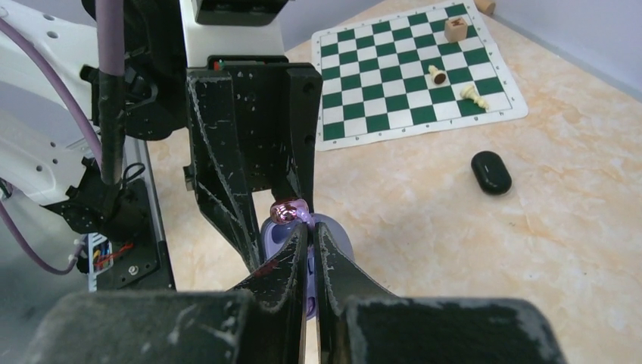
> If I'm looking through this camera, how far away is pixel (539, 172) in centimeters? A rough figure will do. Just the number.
44
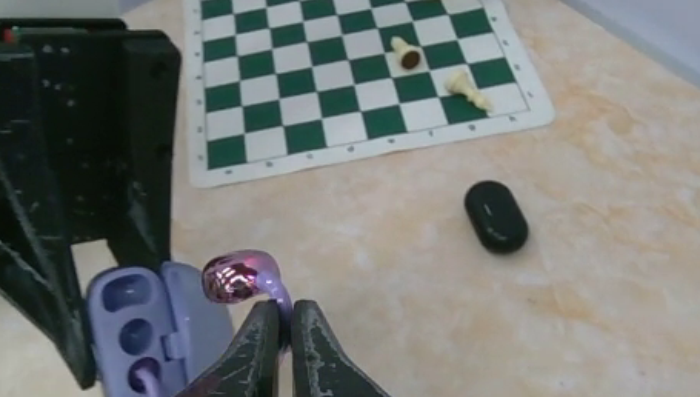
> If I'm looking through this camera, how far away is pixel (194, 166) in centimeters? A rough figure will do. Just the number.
61
